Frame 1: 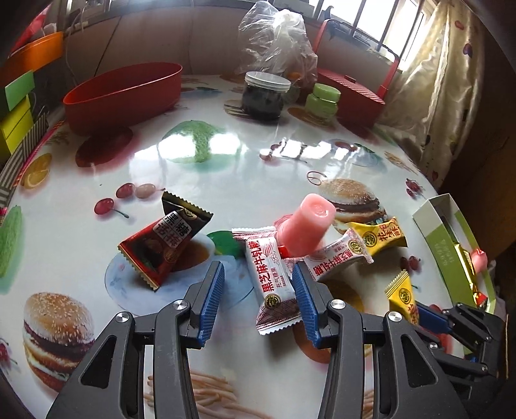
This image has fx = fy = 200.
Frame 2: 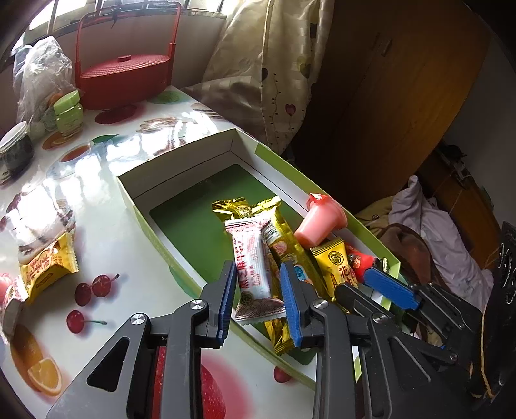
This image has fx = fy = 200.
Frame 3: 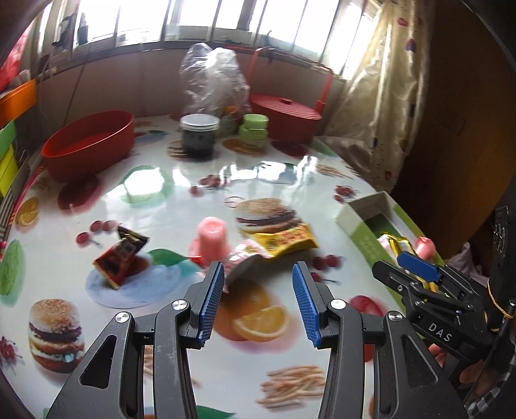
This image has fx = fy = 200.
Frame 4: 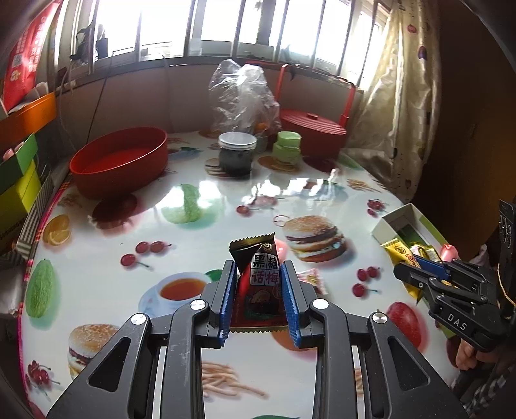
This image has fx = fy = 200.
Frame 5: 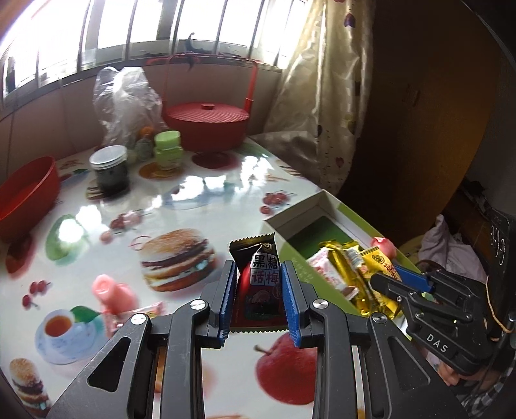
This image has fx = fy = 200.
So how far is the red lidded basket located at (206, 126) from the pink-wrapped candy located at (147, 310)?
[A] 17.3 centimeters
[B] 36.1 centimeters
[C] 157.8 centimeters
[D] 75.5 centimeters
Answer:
B
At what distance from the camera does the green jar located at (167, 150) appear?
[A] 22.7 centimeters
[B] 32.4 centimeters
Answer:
B
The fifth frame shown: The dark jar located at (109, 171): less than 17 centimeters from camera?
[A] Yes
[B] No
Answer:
B
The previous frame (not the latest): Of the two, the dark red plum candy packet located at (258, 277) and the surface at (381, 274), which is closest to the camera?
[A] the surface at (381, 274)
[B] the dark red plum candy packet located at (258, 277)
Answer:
B
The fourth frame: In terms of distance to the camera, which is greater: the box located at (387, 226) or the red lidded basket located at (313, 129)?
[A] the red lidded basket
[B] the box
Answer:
A
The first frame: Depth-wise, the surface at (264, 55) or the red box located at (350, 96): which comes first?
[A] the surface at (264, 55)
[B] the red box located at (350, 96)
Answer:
A
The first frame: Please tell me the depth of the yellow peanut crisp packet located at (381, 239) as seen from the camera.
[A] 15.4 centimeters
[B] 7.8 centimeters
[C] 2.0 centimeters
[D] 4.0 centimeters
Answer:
A
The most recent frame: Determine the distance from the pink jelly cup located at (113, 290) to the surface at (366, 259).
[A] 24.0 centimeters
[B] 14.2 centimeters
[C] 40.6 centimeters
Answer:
A
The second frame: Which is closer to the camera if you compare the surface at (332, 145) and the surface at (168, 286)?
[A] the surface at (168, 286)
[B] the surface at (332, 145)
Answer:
A
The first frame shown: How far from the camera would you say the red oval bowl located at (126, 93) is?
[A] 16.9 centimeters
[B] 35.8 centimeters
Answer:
A
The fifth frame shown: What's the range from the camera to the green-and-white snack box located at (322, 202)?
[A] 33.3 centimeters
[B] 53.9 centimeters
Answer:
A
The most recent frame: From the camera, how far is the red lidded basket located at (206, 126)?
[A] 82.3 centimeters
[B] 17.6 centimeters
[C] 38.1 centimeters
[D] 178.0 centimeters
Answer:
C
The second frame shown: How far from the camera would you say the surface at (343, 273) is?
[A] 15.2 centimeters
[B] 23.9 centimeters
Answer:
A
